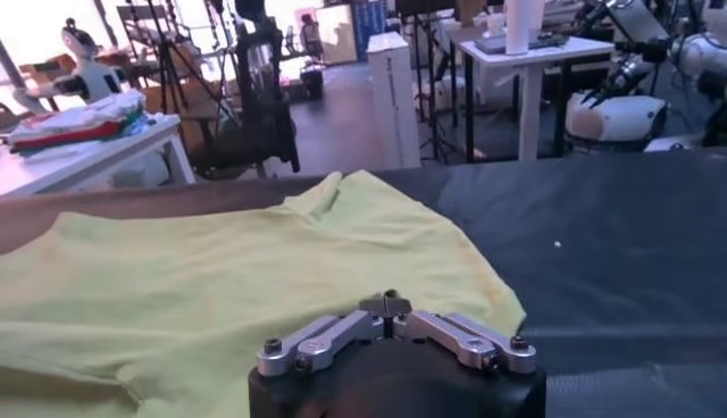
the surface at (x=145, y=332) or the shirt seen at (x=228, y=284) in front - The surface at (x=145, y=332).
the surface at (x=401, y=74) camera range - 104.8 centimeters.
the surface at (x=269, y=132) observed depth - 191.5 centimeters.
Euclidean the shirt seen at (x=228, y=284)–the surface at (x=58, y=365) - 12.9 centimeters.
